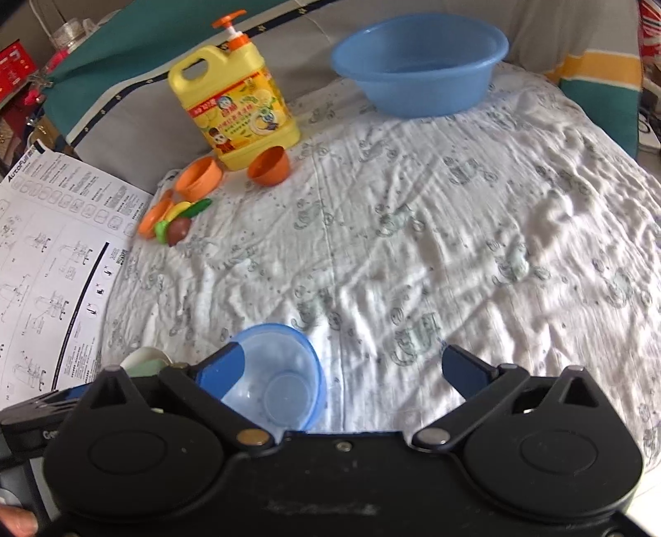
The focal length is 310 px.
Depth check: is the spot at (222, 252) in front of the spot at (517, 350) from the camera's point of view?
Nope.

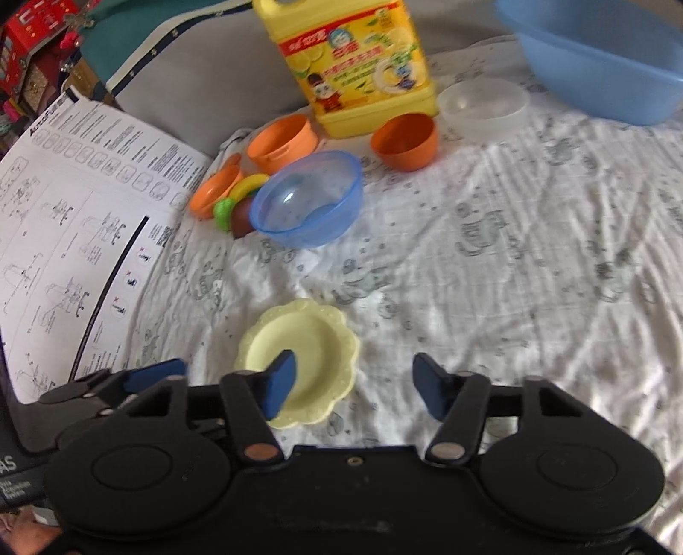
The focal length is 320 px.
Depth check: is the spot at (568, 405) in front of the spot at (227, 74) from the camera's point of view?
Yep.

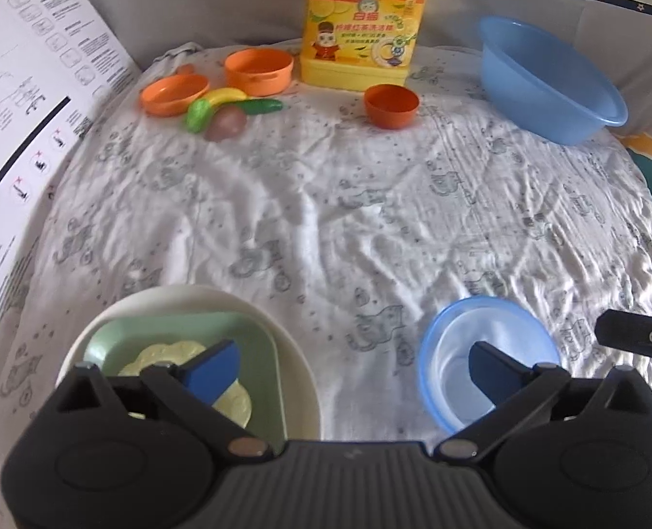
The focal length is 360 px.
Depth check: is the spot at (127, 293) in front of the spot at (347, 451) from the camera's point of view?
Nope.

